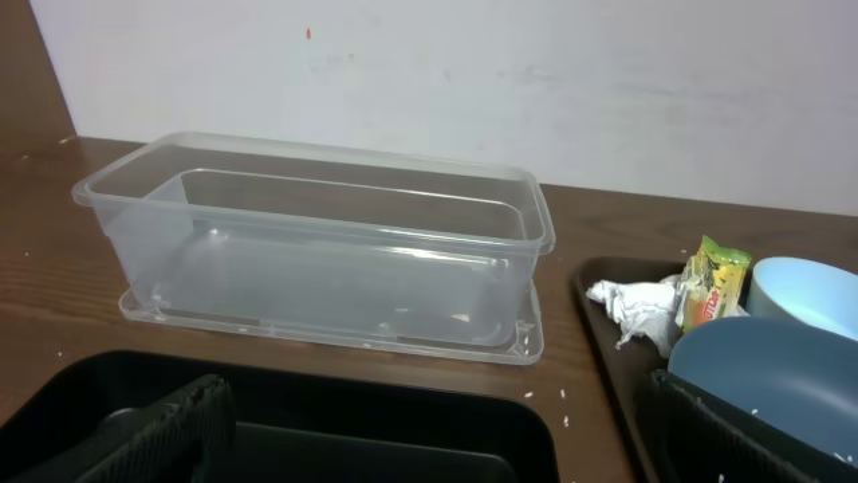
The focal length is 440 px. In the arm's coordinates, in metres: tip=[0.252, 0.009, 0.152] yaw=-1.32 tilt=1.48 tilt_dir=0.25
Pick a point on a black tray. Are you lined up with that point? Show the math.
Black tray: pixel (404, 404)
Where the gripper would land, going straight down: below the picture
Gap right in the picture ≈ -0.001 m
Gap up in the picture ≈ 0.099 m
Picture right, in the arm's axes = (cos(yaw), sin(yaw)) = (cos(-1.32), sin(-1.32)) = (0.248, -0.969)
Picture up, in the arm's axes = (-sin(yaw), cos(yaw)) = (0.969, 0.248)
Move = gap right · picture right + gap up · picture up = -0.001 · (0.248, -0.969) + 0.099 · (0.969, 0.248) = (0.096, 0.026) m
New position = tip + move = (0.252, 0.009) + (0.096, 0.026) = (0.348, 0.035) m
Distance to move = √(0.096² + 0.026²) = 0.099 m
Lined up (within 0.02 m)? 0.099 ≥ 0.02, so no
